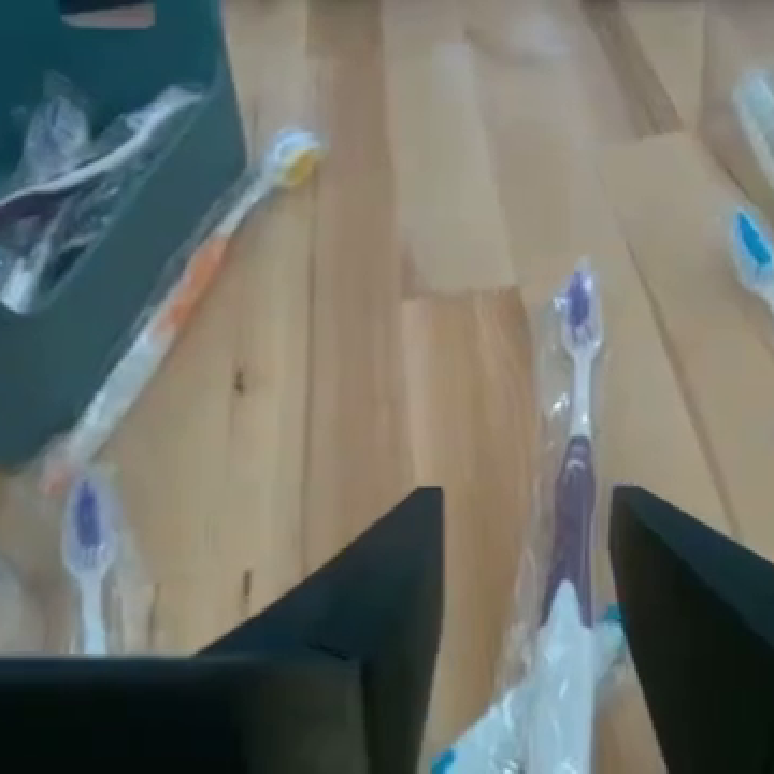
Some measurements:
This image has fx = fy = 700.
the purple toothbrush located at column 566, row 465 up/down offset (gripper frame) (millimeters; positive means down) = 36
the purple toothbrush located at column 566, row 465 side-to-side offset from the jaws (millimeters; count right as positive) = 17
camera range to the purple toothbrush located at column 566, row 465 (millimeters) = 209
